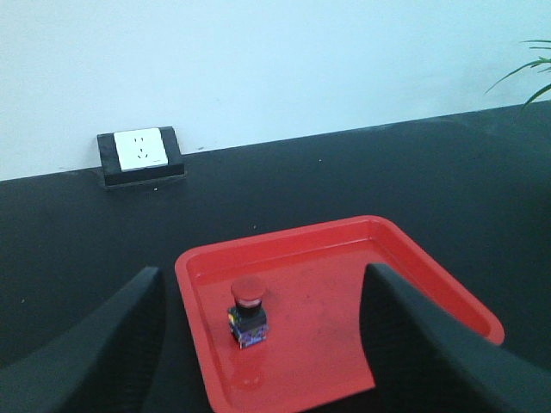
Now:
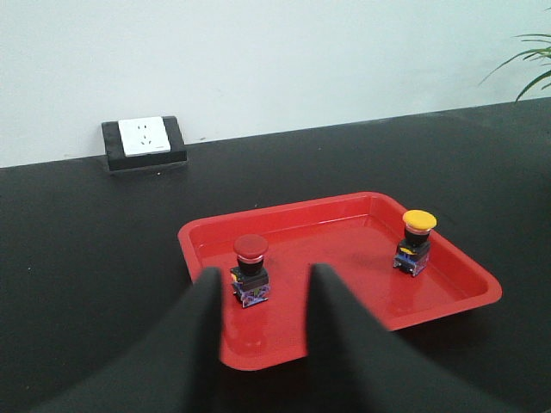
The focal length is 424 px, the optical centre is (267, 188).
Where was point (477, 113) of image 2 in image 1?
[481, 118]
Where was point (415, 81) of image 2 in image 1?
[419, 86]
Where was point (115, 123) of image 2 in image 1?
[111, 135]
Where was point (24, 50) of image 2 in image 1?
[16, 63]
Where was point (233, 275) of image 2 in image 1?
[231, 316]
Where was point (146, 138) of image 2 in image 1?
[143, 151]
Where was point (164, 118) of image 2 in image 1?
[161, 129]
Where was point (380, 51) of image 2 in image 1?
[384, 57]
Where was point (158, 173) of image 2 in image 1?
[156, 188]
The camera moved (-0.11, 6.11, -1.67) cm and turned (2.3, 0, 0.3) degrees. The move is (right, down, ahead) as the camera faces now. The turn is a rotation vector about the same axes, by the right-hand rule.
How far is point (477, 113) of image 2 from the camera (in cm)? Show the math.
Match in image 1: (481, 118)
Lens distortion: small
With the camera's turn undone = (481, 118) rotated by (-2.3, 0, -0.3) degrees = (479, 134)
Disparity in y = 134 - 113 = 21 px
Pixels from centre = 134 - 188 = -54 px
Depth = (focal length · move down - pixels from centre · move ahead) / disparity = (424 · 6.11 - (-54) · (-1.67)) / 21 = (2590.64 - 90.18) / 21 = 2500.46 / 21 = 119.1 cm
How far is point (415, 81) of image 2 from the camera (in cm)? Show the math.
Match in image 1: (419, 86)
Lens distortion: small
With the camera's turn undone = (419, 86) rotated by (-2.3, 0, -0.3) degrees = (417, 103)
Disparity in y = 103 - 81 = 22 px
Pixels from centre = 103 - 188 = -85 px
Depth = (focal length · move down - pixels from centre · move ahead) / disparity = (424 · 6.11 - (-85) · (-1.67)) / 22 = (2590.64 - 141.95) / 22 = 2448.69 / 22 = 111.3 cm
